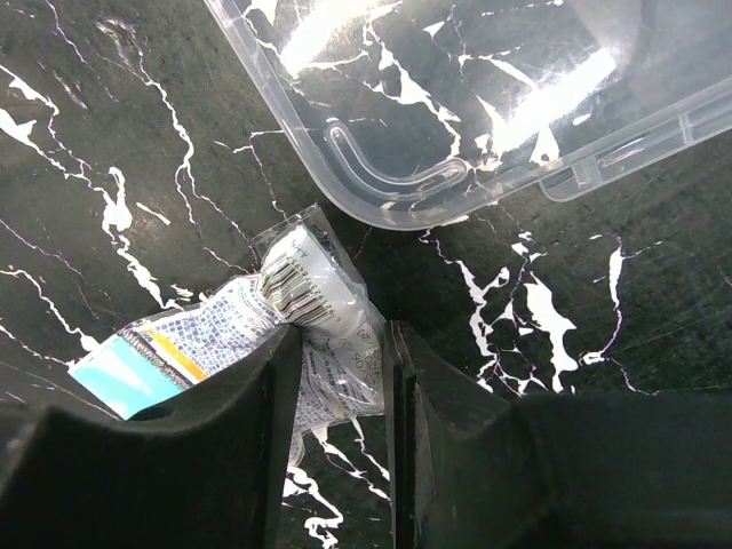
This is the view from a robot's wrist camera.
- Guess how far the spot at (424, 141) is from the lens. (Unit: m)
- 0.123 metres
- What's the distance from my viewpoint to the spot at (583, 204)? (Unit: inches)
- 5.0 inches
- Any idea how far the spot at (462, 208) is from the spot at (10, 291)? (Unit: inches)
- 6.3 inches
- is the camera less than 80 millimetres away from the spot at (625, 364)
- no
